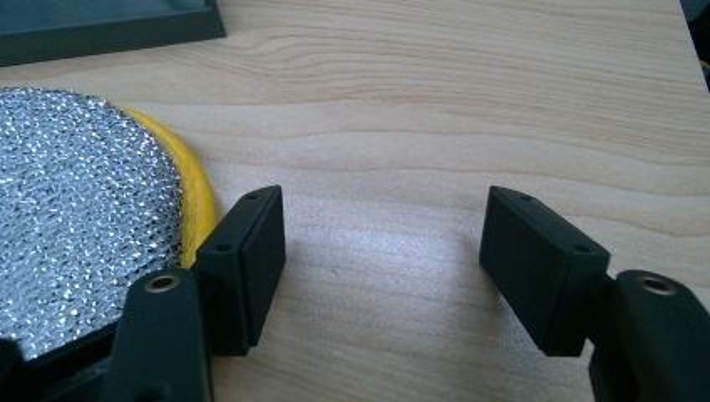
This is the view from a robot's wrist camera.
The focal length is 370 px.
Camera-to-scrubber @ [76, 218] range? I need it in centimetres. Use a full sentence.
The depth at the scrubber @ [76, 218] is 8.3 cm.
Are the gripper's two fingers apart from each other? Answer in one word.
Yes
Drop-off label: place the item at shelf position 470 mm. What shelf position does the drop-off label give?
470 mm
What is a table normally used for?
A table is normally used as a flat surface to put things on or work at.
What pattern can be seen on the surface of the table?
The table has a light wood-grain pattern with wavy lines.
